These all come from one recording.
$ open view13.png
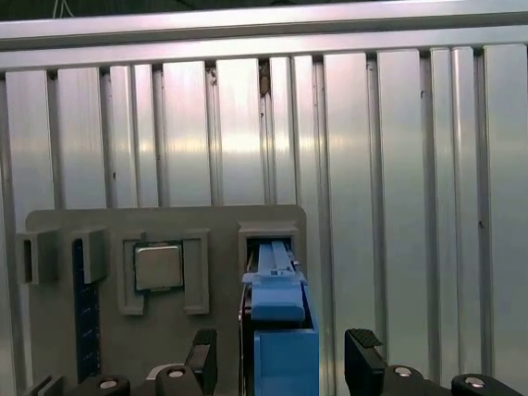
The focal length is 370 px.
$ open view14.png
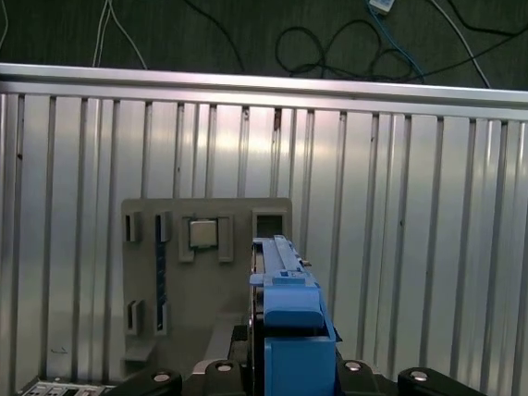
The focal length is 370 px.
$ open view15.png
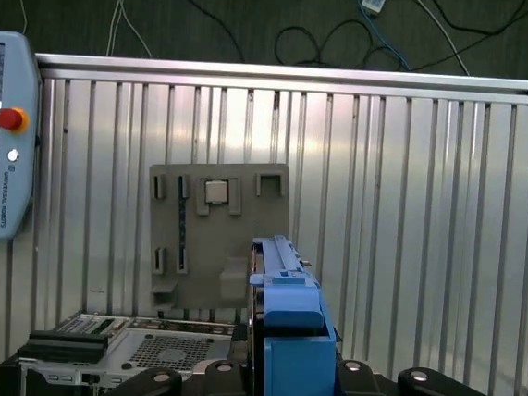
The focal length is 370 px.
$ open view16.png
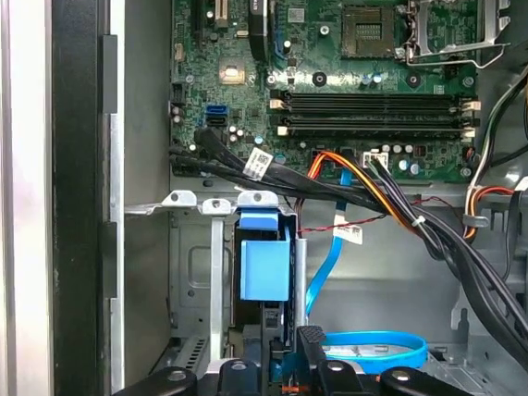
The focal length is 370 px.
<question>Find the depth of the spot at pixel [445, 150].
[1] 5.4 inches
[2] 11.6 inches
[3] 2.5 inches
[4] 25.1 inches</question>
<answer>[2]</answer>
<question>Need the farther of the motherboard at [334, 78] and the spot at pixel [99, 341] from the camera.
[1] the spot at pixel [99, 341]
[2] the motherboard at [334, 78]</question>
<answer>[2]</answer>
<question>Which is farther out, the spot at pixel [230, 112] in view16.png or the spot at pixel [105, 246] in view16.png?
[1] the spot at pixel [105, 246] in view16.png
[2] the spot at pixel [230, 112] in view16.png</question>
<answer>[2]</answer>
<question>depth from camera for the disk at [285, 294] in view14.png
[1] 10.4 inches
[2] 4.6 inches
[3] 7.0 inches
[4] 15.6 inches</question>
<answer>[2]</answer>
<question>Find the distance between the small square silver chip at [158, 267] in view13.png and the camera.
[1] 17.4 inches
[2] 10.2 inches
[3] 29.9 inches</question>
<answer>[2]</answer>
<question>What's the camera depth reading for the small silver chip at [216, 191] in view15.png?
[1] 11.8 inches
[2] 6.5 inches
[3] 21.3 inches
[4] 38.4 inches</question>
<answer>[3]</answer>
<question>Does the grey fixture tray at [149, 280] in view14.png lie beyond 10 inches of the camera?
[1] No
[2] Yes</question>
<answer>[2]</answer>
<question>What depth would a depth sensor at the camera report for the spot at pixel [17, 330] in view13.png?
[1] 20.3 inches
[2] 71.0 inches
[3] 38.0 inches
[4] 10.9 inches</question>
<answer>[4]</answer>
